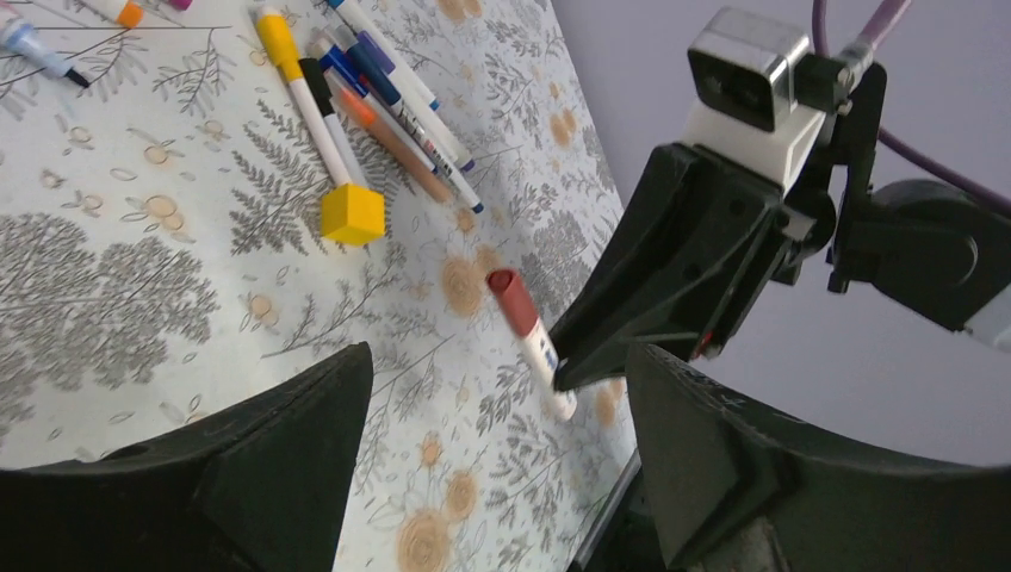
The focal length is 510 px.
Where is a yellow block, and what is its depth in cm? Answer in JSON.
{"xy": [352, 203], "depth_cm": 27.7}
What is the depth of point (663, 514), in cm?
11.5
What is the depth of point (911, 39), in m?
0.509
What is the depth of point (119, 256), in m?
0.205
